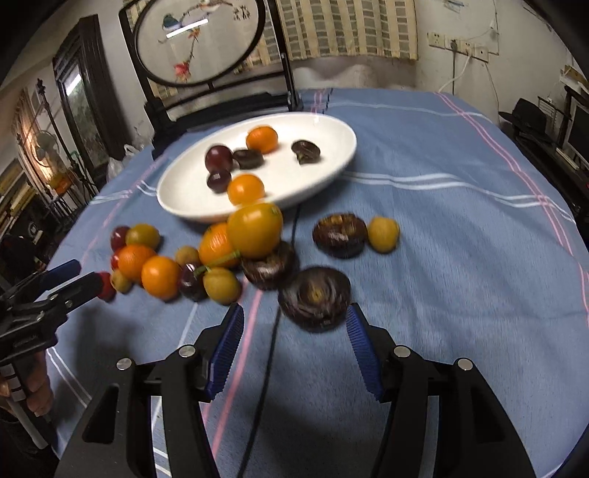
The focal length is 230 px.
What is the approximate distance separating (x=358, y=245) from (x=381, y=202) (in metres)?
0.068

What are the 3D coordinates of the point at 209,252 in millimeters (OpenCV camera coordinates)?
(-64, 2, 162)

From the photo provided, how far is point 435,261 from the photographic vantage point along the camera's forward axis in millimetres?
150

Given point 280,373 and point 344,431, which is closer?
point 344,431

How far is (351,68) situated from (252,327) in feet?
3.661

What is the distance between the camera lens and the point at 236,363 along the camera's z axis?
0.429 ft

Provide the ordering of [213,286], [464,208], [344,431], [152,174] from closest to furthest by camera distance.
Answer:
[344,431] → [213,286] → [464,208] → [152,174]

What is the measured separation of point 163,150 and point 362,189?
19.34 inches

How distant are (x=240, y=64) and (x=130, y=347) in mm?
497

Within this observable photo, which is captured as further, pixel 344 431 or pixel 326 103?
pixel 326 103

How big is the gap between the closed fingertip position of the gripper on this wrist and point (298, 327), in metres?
0.017

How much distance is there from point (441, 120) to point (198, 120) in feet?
1.706

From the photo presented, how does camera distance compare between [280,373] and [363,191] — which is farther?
[363,191]

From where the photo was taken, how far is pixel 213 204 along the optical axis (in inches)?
9.31

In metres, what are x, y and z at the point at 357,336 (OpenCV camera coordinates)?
(0.028, 0.040, 0.095)

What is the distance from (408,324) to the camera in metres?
0.122

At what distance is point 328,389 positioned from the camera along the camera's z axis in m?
0.111

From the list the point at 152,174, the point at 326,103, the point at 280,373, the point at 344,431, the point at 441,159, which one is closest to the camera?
the point at 344,431

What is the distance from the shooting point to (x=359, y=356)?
89 millimetres

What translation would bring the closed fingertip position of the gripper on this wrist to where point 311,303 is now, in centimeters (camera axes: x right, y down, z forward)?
(0.8, -0.5, 0.1)

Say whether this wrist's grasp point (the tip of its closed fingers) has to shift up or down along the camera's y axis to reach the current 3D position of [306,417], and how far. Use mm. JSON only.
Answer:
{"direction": "down", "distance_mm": 58}

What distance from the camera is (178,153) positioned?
384mm

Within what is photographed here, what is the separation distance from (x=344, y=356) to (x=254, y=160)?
0.232 m

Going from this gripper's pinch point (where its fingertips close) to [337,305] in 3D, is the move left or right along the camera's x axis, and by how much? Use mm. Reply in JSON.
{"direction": "right", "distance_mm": 23}

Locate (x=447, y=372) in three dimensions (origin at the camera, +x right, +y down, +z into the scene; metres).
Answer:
(0.058, 0.047, 0.063)

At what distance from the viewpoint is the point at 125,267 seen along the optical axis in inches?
6.54

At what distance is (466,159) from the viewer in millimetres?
229
